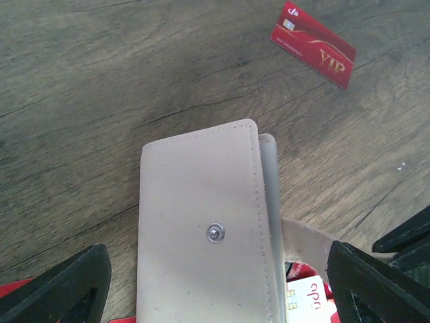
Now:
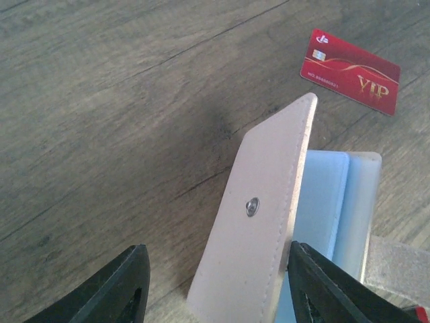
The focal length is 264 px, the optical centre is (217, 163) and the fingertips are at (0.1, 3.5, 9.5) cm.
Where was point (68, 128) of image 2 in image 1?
[35, 41]
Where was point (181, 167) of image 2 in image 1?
[149, 99]
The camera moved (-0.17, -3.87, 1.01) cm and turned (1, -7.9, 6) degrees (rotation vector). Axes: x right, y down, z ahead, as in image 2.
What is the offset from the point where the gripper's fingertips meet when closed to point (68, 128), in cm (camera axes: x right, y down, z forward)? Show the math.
In image 1: (35, 41)
Lens distortion: small
With the camera's turn undone = (35, 41) rotated by (-1, 7.9, -6) degrees = (75, 72)
Parallax in y = 72 − 128 = -56 px
Pixels from centre = 72 − 163 = -91 px
Depth = (focal length × move down − pixels from centre × move ahead) / parallax = (264 × (-3.87) − (-91) × 1.01) / (-56) = (-1021.68 − (-91.91)) / (-56) = -929.77 / (-56) = 16.6 cm
Right of the camera ≈ -9.5 cm
Down from the camera ≈ -2.3 cm
From the fingertips = (right, down, depth) − fingertips = (-9.5, -2.3, 16.6) − (0.1, 3.5, 9.5) = (-9.6, -5.8, 7.1) cm
Between the fingers? no
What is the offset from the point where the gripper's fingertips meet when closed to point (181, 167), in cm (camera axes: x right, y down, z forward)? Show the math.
In image 1: (149, 99)
Lens distortion: small
With the camera's turn undone = (149, 99) rotated by (-1, 7.9, -6) degrees = (181, 111)
Parallax in y = 111 − 167 = -56 px
Pixels from centre = 111 − 163 = -52 px
Depth = (focal length × move down − pixels from centre × move ahead) / parallax = (264 × (-3.87) − (-52) × 1.01) / (-56) = (-1021.68 − (-52.52)) / (-56) = -969.16 / (-56) = 17.3 cm
Right of the camera = (x − centre x) × depth / focal length = (181 − 217) × 17.3 / 264 = -2.4 cm
Down from the camera = (y − centre y) × depth / focal length = (167 − 163) × 17.3 / 264 = 0.3 cm
From the fingertips = (right, down, depth) − fingertips = (-2.4, 0.3, 17.3) − (0.1, 3.5, 9.5) = (-2.5, -3.2, 7.8) cm
Between the fingers? no
